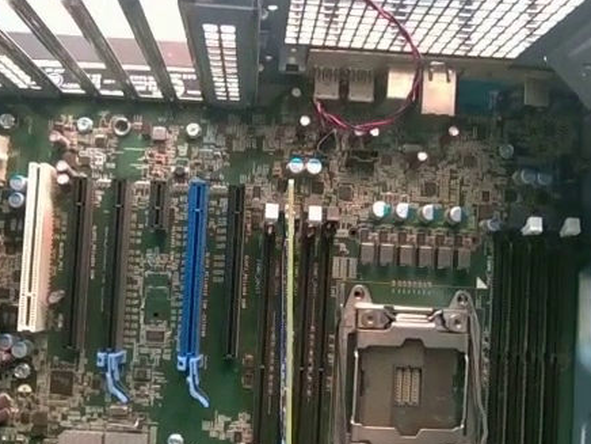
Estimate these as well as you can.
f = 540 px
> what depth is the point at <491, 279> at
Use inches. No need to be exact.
12
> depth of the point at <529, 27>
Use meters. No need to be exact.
0.24
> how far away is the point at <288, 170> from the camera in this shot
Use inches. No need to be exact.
11
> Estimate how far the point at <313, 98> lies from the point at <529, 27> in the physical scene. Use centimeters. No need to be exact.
10
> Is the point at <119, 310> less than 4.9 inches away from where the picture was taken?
no
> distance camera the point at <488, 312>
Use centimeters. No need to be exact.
29
